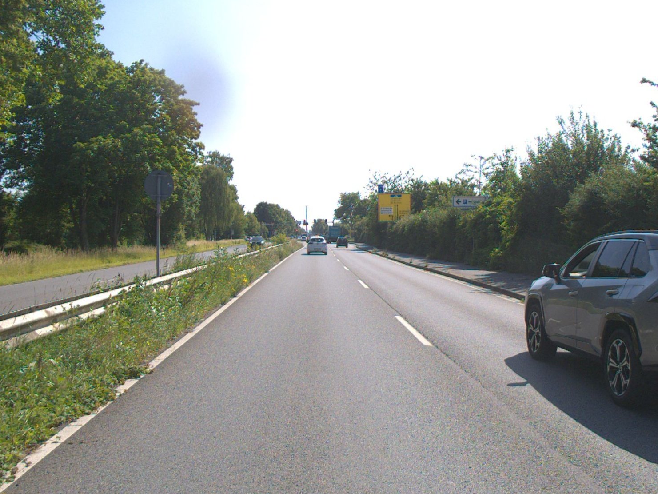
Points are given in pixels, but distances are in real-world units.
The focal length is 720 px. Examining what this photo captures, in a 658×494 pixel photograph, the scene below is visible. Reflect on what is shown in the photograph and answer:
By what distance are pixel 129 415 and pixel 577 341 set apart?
16.6ft

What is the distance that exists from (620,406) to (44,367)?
5.44 m

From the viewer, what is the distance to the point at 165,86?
58.9 m

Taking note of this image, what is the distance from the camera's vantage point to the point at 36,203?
203 ft

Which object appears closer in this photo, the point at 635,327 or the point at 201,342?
the point at 635,327

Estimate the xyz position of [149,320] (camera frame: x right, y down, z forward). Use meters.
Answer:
(-2.54, 0.99, 10.20)

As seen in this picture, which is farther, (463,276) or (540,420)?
(463,276)

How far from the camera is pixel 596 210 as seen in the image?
1992 cm

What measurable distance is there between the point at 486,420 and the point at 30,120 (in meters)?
55.5

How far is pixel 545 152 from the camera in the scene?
85.7 ft

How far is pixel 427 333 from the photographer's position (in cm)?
1198

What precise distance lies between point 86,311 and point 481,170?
1420 inches

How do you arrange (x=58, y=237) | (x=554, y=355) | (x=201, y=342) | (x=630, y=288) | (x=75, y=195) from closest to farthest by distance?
(x=630, y=288) → (x=554, y=355) → (x=201, y=342) → (x=75, y=195) → (x=58, y=237)

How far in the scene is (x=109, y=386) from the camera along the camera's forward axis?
7.23 m

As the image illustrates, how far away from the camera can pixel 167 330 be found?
10.4 metres

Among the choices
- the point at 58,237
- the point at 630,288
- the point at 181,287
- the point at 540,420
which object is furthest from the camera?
the point at 58,237

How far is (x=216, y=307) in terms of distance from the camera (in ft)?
51.7

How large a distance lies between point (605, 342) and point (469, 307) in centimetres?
941

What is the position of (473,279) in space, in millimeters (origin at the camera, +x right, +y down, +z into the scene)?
(5399, 1149, 26802)

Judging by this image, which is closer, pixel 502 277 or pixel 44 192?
pixel 502 277

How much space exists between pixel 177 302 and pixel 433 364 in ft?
16.9

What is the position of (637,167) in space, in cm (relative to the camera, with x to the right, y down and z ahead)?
(795, -196, 1845)

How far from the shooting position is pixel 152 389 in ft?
24.3
